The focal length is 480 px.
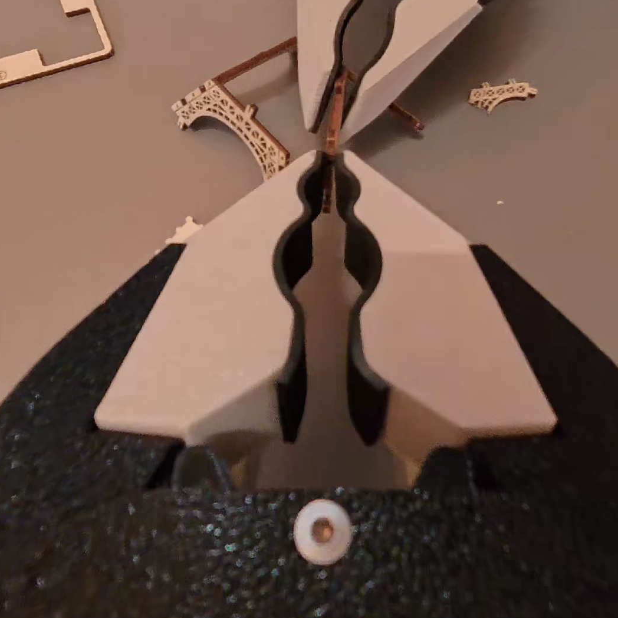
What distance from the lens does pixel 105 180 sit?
7.12 inches

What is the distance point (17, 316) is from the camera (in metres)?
0.17

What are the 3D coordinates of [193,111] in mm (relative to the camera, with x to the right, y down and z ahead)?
(-46, -81, 178)

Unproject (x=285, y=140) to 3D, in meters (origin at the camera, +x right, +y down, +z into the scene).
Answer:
(-0.010, -0.073, 0.189)

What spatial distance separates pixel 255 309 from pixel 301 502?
1.36 inches

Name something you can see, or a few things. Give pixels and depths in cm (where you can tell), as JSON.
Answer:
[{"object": "lattice arch", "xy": [232, 124], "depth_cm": 17.4}, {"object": "grey table", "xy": [66, 314]}]

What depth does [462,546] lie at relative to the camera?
5.5 centimetres

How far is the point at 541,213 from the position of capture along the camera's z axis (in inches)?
7.54

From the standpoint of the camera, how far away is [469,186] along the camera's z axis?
19.1 centimetres

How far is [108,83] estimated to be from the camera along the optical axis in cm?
18.8

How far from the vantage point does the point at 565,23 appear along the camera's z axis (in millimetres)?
211

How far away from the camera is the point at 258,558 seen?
0.181ft
